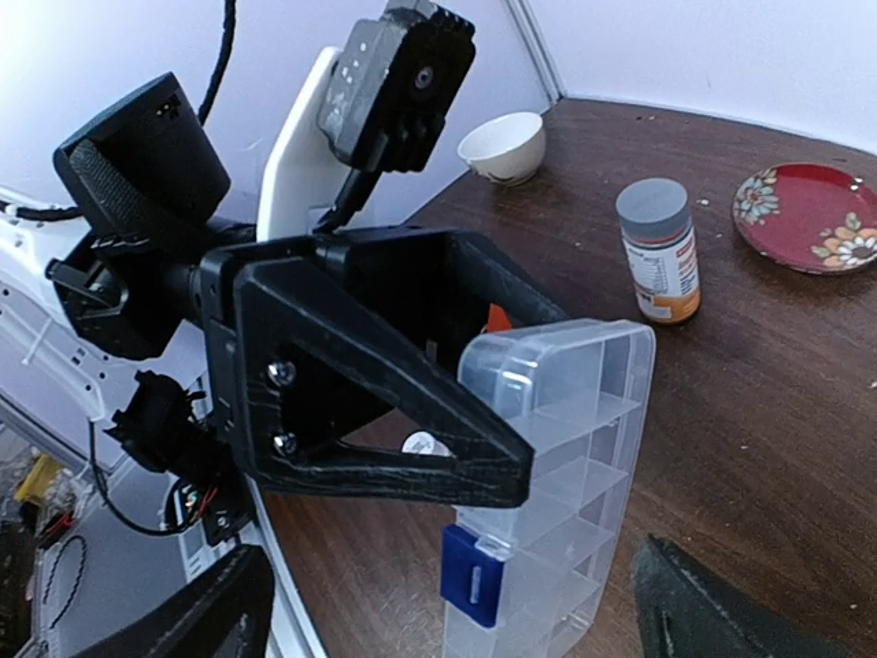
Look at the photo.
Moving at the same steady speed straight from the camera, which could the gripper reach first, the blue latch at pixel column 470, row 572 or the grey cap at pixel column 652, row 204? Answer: the blue latch
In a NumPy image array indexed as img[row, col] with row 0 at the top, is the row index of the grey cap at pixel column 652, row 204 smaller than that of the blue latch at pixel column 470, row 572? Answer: yes
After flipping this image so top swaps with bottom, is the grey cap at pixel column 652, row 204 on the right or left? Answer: right
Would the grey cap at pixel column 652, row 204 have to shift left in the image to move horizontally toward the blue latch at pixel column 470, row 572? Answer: yes
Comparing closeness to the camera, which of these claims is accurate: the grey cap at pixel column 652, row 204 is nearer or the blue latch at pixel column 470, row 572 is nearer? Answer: the blue latch is nearer
